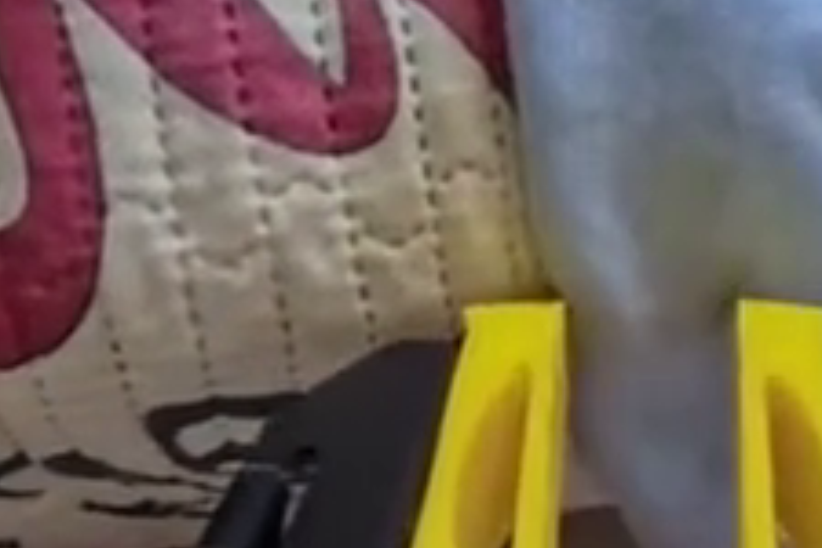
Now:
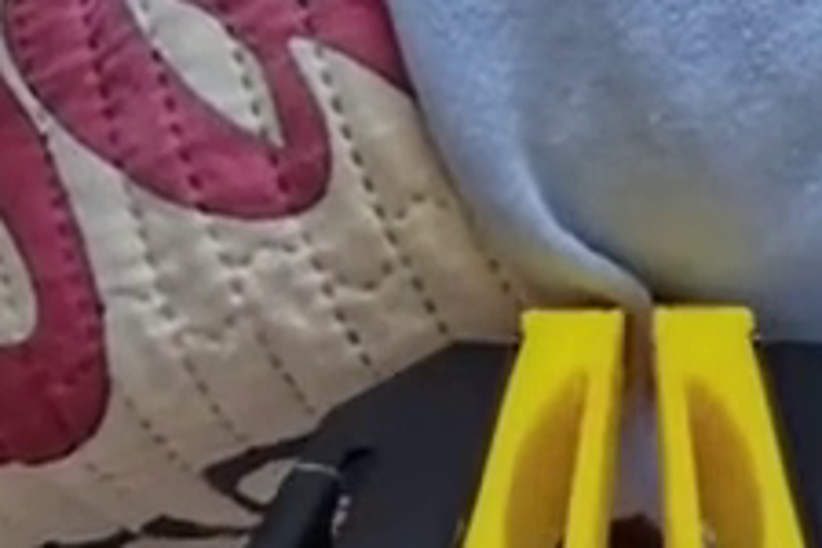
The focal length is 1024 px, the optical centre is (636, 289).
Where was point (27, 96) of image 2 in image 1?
out of view
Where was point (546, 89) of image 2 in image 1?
[634, 83]
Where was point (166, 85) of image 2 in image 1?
out of view
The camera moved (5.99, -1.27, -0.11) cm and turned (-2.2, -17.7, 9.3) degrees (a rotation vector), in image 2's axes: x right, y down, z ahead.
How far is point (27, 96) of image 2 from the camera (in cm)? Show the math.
In image 1: out of view, so can't triangulate
Estimated depth ≈ 17.3 cm
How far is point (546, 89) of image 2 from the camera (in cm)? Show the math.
In image 1: (634, 83)
Lens distortion: small
Without the rotation = (634, 83) rotated by (2.2, 17.7, -9.3) degrees = (921, 8)
Disparity in x = 921 - 546 = 375 px
Pixels from centre = 921 - 636 = 285 px
Depth = (focal length * move right - pixels from centre * move ahead) / disparity = (1024 * 5.99 - 285 * (-0.11)) / 375 = (6133.76 - (-31.35)) / 375 = 6165.11 / 375 = 16.4 cm
